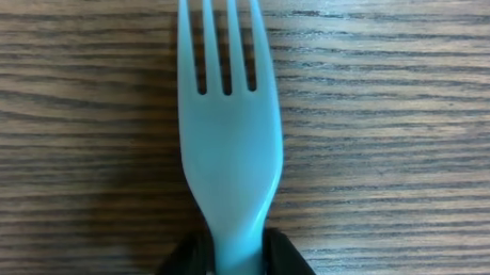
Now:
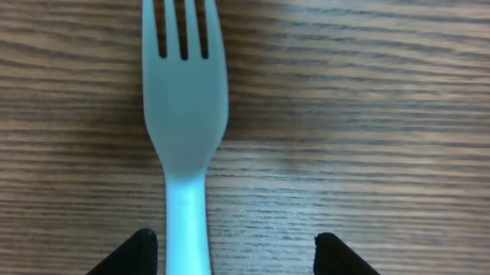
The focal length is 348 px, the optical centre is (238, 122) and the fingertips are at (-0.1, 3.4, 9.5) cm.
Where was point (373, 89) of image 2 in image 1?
[451, 122]
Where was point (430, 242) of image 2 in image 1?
out of view
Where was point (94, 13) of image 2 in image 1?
[125, 54]
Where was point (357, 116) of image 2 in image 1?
[435, 155]
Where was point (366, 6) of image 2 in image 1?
[438, 29]
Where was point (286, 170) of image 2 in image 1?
[355, 224]
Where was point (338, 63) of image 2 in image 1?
[411, 95]
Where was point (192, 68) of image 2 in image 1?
[237, 103]
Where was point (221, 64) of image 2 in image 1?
[272, 94]
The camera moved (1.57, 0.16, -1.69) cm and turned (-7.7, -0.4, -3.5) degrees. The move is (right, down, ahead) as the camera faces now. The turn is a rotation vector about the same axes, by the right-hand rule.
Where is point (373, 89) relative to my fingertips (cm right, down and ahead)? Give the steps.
In image 1: (451, 122)
Lens distortion: small
With the camera's turn undone = (451, 122) rotated by (7.7, 0.4, 3.5) degrees = (457, 88)
Parallax in x = 457 - 373 = 84 px
Pixels from centre = 457 - 238 = 219 px
Depth = (focal length * move right - pixels from centre * move ahead) / parallax = (348 * 1.57 - 219 * (-1.69)) / 84 = (546.36 - (-370.11)) / 84 = 916.47 / 84 = 10.9 cm
Right of the camera = (x - centre x) * depth / focal length = (373 - 238) * 10.9 / 348 = 4.2 cm
Down from the camera = (y - centre y) * depth / focal length = (89 - 122) * 10.9 / 348 = -1.0 cm
From the fingertips = (right, down, depth) - fingertips = (4.2, -1.0, 10.9) - (-0.1, 3.4, 9.5) = (4.3, -4.4, 1.4) cm
If I closed now, would that point be between the fingertips? no
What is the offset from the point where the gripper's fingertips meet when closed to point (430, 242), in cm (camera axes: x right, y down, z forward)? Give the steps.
In image 1: out of view, so can't triangulate
Estimated depth ~ 12.4 cm
Right of the camera = (x - centre x) * depth / focal length = (430 - 238) * 12.4 / 348 = 6.8 cm
Down from the camera = (y - centre y) * depth / focal length = (242 - 122) * 12.4 / 348 = 4.3 cm
From the fingertips = (right, down, depth) - fingertips = (6.8, 4.3, 12.4) - (-0.1, 3.4, 9.5) = (6.9, 0.9, 2.9) cm
If I closed now, would that point be between the fingertips? no
